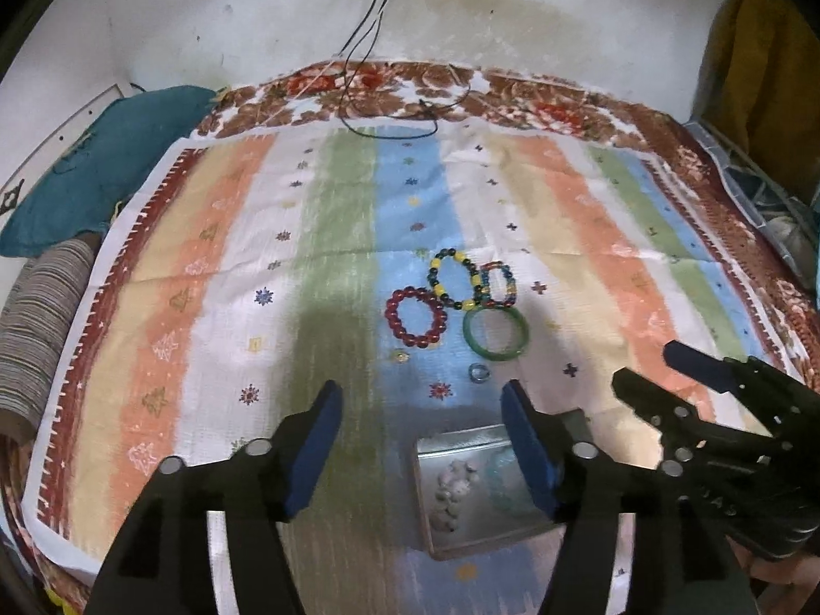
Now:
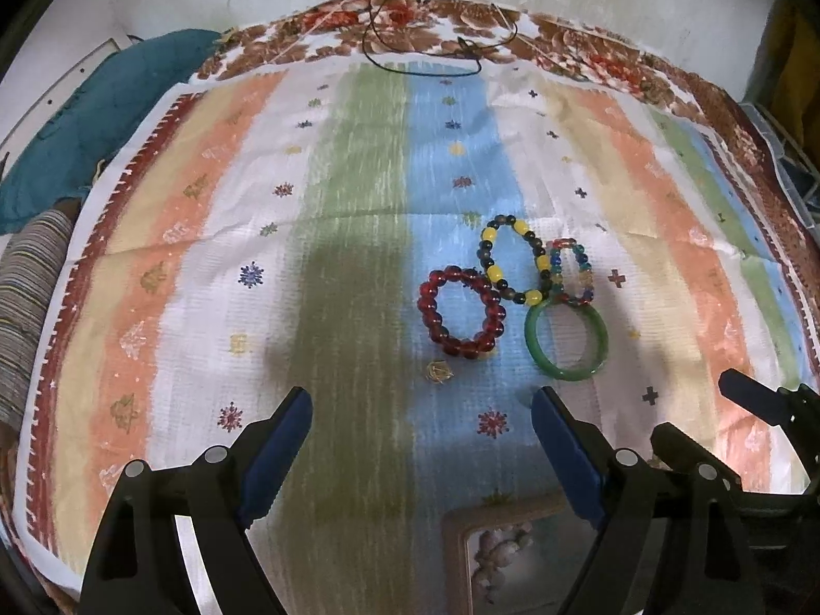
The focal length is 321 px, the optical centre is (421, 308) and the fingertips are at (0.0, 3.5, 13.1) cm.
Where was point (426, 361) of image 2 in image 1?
[391, 350]
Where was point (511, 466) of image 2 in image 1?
[456, 420]
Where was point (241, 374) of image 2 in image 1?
[257, 365]
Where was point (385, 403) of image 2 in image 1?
[363, 379]
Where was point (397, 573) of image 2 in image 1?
[375, 503]
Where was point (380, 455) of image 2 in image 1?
[360, 414]
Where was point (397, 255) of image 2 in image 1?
[369, 280]
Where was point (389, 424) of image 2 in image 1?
[366, 392]
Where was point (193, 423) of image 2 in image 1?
[218, 402]
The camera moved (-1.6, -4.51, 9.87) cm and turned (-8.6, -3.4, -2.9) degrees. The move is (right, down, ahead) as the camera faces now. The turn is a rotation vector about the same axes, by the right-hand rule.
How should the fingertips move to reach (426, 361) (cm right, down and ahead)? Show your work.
Match in image 1: (391, 350)
Lens distortion: small
Corrected for the turn = (391, 350) rotated by (8.6, 3.4, 2.9) degrees = (409, 300)
Disparity in y = 300 - 361 = -61 px
Pixels from centre = 300 - 308 = -8 px
Depth = (focal length * move down - pixels from centre * move ahead) / disparity = (321 * (-4.51) - (-8) * 9.87) / (-61) = (-1447.71 - (-78.96)) / (-61) = -1368.75 / (-61) = 22.4 cm
Right of the camera = (x - centre x) * depth / focal length = (426 - 421) * 22.4 / 321 = 0.3 cm
Down from the camera = (y - centre y) * depth / focal length = (361 - 308) * 22.4 / 321 = 3.7 cm
From the fingertips = (right, down, depth) - fingertips = (0.3, 3.7, 22.4) - (0.0, 3.5, 13.1) = (0.3, 0.2, 9.3) cm
Between the fingers? no
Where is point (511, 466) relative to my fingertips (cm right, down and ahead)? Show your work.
Match in image 1: (456, 420)
Lens distortion: too large to triangulate
Depth by eye: about 19.5 cm
Right of the camera: about 6.2 cm
Down from the camera: about 10.8 cm
From the fingertips = (right, down, depth) - fingertips = (6.2, 10.8, 19.5) - (0.0, 3.5, 13.1) = (6.2, 7.3, 6.4) cm
Between the fingers? no
